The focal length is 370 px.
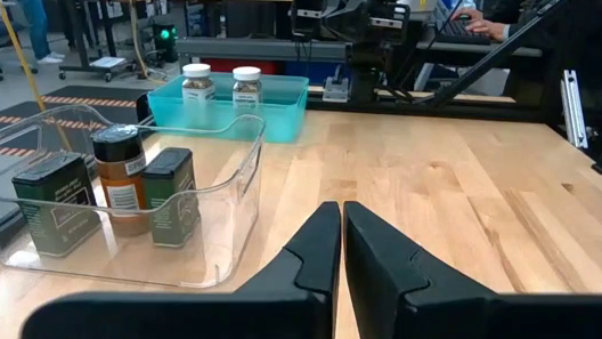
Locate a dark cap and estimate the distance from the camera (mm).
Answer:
[116, 144], 346 mm

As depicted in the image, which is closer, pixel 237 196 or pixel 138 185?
pixel 237 196

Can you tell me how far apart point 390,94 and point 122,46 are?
4.862 m

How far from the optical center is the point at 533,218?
43.1 cm

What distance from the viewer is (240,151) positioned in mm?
585

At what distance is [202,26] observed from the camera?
7.862ft

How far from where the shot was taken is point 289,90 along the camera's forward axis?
0.742 meters

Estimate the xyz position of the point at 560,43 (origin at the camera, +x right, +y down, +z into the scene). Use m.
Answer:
(0.472, -0.228, 0.654)

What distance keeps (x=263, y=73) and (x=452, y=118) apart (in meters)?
1.841

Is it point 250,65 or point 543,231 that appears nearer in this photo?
point 543,231

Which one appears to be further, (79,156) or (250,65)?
(250,65)

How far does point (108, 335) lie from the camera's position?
37 millimetres

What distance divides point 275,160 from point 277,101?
0.234 meters

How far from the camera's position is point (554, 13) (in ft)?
2.078

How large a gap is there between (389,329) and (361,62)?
0.689 m

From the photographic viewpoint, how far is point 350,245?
0.095 m

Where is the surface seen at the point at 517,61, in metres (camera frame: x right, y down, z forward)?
(0.439, -0.220, 0.735)

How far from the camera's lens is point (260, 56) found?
2315 mm
